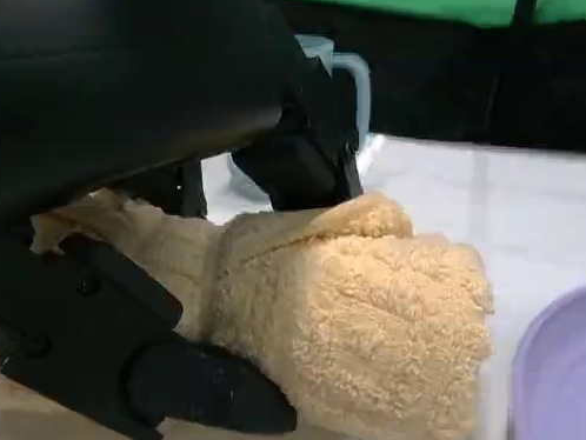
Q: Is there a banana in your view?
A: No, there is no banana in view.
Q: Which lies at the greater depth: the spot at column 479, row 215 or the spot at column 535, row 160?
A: the spot at column 535, row 160
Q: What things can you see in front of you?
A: Black gripper, tan towel, pale blue handled container, purple round object, white surface
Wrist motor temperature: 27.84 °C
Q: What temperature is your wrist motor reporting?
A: 27.84 °C
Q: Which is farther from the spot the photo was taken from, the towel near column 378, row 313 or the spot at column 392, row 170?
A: the spot at column 392, row 170
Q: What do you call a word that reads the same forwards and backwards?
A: A palindrome
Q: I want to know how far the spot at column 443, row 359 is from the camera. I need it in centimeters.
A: around 9.7 centimetres
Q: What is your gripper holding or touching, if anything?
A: It is holding a fluffy, light orange cloth.
